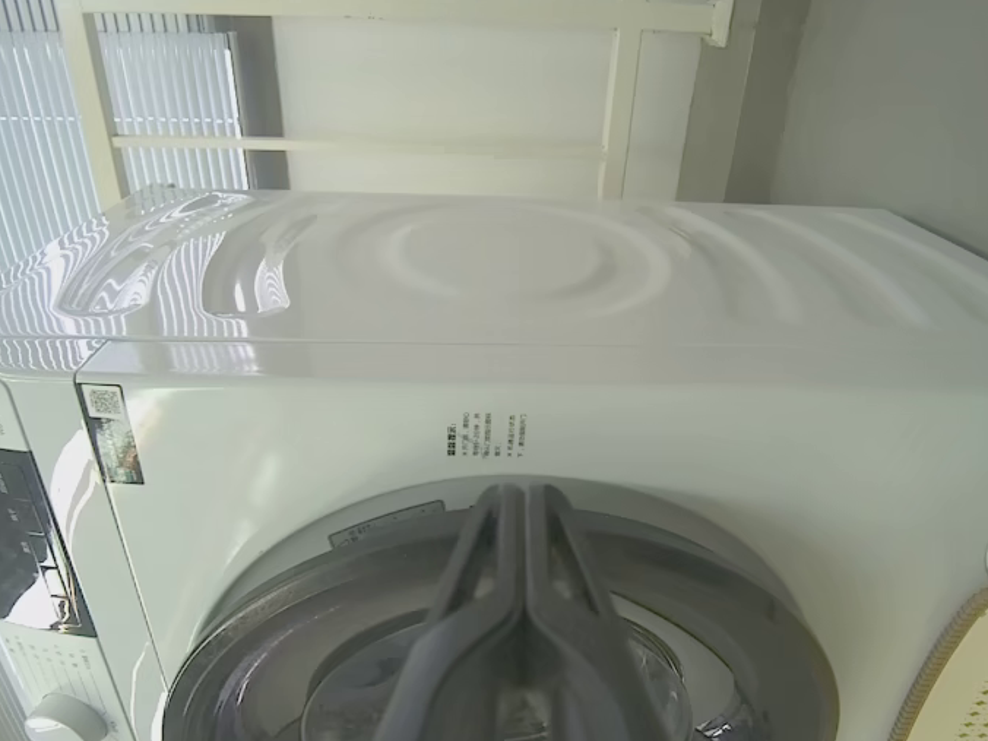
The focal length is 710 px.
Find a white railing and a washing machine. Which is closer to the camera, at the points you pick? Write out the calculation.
White railing: at (624, 13), depth ≈ 105.5 cm
Washing machine: at (845, 434), depth ≈ 42.2 cm
Compare the depths: 42.2 < 105.5
Closer: washing machine
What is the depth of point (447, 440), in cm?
41.2
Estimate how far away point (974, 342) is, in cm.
46.5
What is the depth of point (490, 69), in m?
1.12
